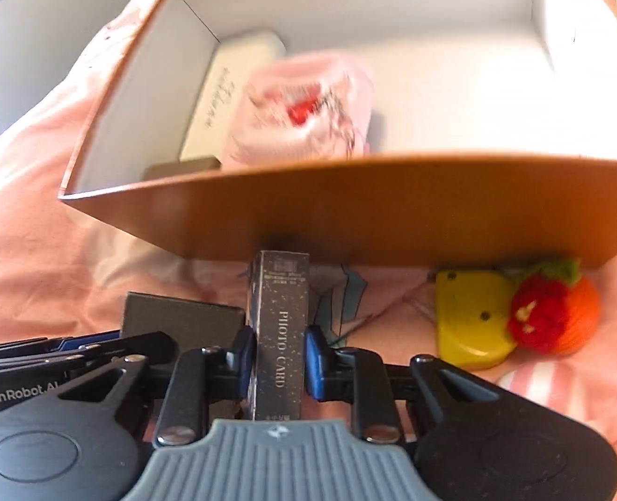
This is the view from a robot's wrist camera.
Operator: Find the distance between the yellow toy near (472, 324) and the camera. [centimetres]
Robot: 16.2
Operator: Find the distance between the pink pouch near (301, 109) and the camera. [centimetres]
Robot: 19.3
Operator: Find the distance between the dark speckled photo card box near (280, 333) and the camera. [centimetres]
Robot: 13.0
Operator: Find the distance between the spot at pixel (500, 389) and the camera. [centimetres]
Robot: 6.9
Operator: Find the distance between the spot at pixel (294, 50) and the camera. [centimetres]
Robot: 28.6
Operator: Find the distance between the spot at pixel (335, 156) and the camera. [centimetres]
Robot: 17.5
Operator: From where this photo was taken, how far away is the spot at pixel (436, 382), in centimetres?
Robot: 7.5
